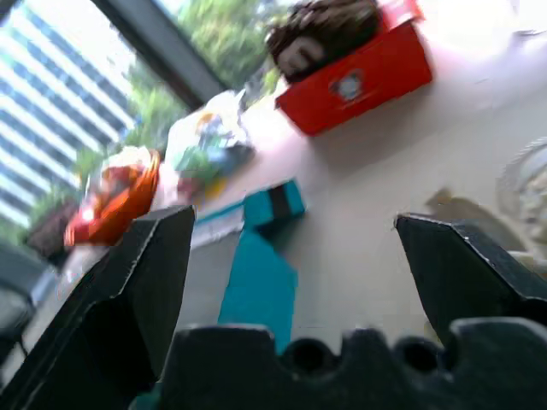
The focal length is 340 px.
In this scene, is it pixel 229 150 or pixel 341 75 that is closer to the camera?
pixel 341 75

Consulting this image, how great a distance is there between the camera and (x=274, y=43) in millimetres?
385

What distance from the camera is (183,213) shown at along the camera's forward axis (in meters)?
0.095

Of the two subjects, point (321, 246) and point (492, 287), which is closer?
point (492, 287)

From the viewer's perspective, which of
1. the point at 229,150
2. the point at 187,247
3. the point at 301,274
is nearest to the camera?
the point at 187,247

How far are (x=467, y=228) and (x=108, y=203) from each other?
0.564 metres

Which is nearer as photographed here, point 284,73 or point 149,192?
point 284,73

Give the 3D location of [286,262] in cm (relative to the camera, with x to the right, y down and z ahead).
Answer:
(1.6, 5.2, 30.4)

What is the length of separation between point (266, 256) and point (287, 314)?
4.8 centimetres

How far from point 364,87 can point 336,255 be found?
0.196m

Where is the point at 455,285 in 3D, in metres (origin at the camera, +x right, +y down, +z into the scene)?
(0.042, 0.018, 0.075)

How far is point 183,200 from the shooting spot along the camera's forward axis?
511mm

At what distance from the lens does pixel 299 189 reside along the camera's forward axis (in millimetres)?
353

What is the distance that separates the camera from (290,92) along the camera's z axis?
15.05 inches

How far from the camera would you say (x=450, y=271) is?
0.250 ft

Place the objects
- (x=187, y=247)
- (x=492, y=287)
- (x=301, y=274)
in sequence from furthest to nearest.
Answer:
(x=301, y=274), (x=187, y=247), (x=492, y=287)

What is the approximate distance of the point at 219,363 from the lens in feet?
0.165

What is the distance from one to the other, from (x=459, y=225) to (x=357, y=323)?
0.179 m

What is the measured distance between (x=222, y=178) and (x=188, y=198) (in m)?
0.063

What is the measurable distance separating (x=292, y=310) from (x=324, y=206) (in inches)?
4.06

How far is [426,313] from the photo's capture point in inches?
3.50

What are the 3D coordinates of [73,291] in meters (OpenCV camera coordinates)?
(-0.036, 0.016, 0.062)

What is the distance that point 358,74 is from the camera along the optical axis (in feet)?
1.167
